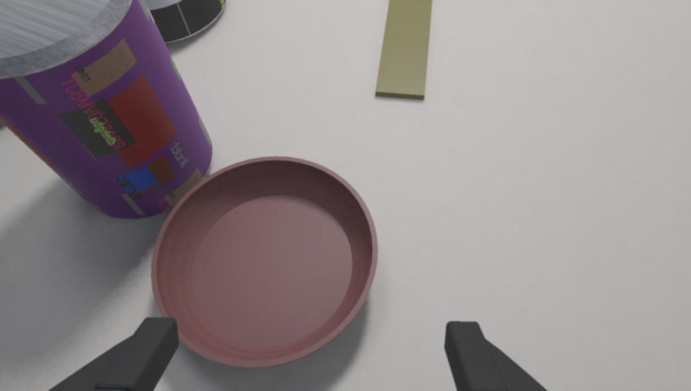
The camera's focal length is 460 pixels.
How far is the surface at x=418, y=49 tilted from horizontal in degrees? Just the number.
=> 0
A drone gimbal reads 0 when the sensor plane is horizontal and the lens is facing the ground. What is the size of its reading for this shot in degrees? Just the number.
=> 31
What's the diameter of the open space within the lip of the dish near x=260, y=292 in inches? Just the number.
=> 3.8
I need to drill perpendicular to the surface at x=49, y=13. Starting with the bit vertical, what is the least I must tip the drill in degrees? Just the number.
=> 0
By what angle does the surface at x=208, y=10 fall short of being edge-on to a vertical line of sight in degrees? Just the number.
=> 0
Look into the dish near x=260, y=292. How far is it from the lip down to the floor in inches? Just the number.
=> 0.7
